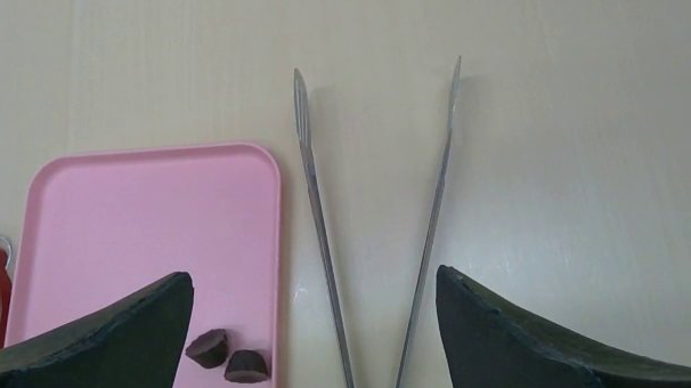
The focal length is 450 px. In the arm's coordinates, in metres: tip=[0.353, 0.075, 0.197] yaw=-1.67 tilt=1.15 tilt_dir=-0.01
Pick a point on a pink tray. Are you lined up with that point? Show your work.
Pink tray: at (116, 219)
Spot straight below the gripper: (370, 314)
Gap right in the picture ≈ -0.201 m
Gap up in the picture ≈ 0.079 m
Picture right, in the arm's axes = (cos(yaw), sin(yaw)) = (cos(-1.67), sin(-1.67)) = (-0.099, -0.995)
Picture up, in the arm's axes = (-sin(yaw), cos(yaw)) = (0.995, -0.099)
Move = gap right × picture right + gap up × picture up = -0.201 × (-0.099, -0.995) + 0.079 × (0.995, -0.099) = (0.099, 0.192) m
Target = tip + move = (0.353, 0.075) + (0.099, 0.192) = (0.452, 0.267) m
Distance to move = √(0.099² + 0.192²) = 0.216 m
Lined up (within 0.02 m)? 0.216 ≥ 0.02, so no
